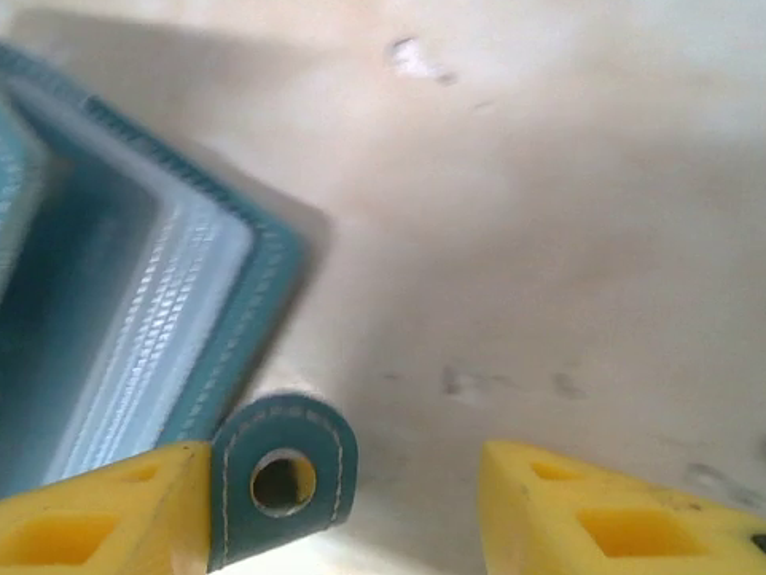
The hand-frame displacement from the fingertips to the card holder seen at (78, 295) is 0.05 m to the left, 0.01 m up and 0.03 m forward.
